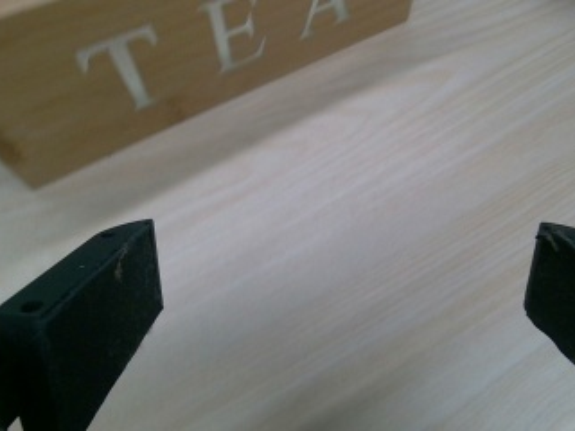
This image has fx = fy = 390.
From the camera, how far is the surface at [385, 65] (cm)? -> ~21.9 centimetres
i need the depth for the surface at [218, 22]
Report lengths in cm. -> ~17.2 centimetres
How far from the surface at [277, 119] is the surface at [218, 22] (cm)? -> ~5.2 centimetres
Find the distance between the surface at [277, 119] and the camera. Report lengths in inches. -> ~7.9 inches
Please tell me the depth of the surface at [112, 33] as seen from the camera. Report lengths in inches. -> ~6.0 inches
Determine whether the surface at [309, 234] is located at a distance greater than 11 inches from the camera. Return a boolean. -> False
